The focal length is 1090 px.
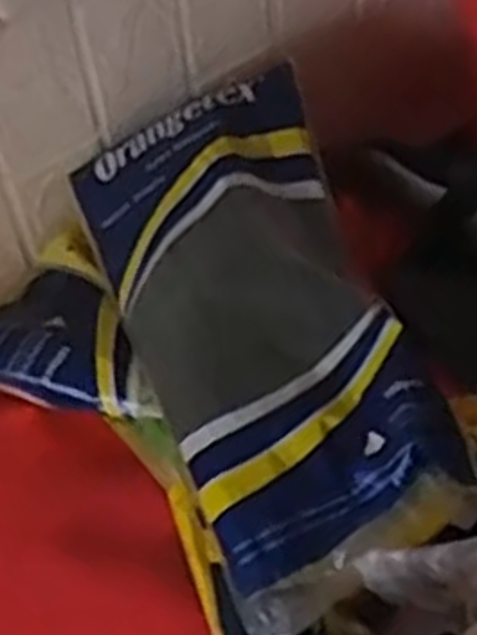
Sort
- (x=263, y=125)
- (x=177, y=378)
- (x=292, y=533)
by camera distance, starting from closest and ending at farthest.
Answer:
(x=292, y=533)
(x=177, y=378)
(x=263, y=125)

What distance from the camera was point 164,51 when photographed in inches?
28.54

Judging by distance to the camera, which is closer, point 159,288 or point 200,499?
point 200,499

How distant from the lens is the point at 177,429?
0.613 metres

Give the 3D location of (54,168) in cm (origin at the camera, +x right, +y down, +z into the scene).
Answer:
(-12.0, -9.8, 72.9)

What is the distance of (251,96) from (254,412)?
8.35 inches

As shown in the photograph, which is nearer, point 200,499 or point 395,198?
point 200,499

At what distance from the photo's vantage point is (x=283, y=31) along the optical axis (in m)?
0.772

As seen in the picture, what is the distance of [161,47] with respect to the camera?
72.0 cm

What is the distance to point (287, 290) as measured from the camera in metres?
0.625

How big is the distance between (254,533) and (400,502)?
3.13 inches

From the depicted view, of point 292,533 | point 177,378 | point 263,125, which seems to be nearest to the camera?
point 292,533

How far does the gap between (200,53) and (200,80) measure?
0.071 feet

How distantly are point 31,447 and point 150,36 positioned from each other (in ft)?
0.884

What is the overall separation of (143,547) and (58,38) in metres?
0.306

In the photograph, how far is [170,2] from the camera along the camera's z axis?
27.58 inches

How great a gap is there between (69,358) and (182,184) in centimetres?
12.7

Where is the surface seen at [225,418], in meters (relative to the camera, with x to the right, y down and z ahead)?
(-0.007, 0.056, 0.600)

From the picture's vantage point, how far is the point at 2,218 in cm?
73.0

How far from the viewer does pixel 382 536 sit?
1.859 feet

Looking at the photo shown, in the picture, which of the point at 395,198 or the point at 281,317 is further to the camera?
the point at 395,198

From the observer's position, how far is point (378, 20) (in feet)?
2.655

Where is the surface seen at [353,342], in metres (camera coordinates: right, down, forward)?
(0.063, 0.014, 0.599)
